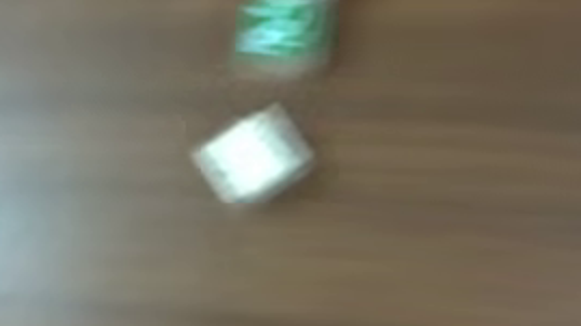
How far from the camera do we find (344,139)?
34.1cm

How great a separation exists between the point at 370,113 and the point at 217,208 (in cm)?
8.6

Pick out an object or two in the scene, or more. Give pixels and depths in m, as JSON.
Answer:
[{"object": "green-printed cube", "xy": [279, 33], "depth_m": 0.322}]

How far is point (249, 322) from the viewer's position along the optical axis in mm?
327

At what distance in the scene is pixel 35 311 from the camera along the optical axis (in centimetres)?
33.2

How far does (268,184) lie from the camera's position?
312 millimetres

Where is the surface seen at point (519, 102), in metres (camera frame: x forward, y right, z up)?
(0.342, 0.104, 0.028)

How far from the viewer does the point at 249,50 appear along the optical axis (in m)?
0.352

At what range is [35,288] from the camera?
13.14 inches

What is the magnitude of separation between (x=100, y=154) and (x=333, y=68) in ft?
0.405

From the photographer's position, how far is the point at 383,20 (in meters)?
0.352

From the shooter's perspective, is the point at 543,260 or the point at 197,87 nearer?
the point at 543,260

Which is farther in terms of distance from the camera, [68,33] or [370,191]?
[68,33]

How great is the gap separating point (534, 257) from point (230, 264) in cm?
13.7

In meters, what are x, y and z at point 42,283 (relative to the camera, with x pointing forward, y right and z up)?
(0.334, -0.124, -0.060)

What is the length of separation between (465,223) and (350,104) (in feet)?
0.249

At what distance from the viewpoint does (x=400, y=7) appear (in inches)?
13.90
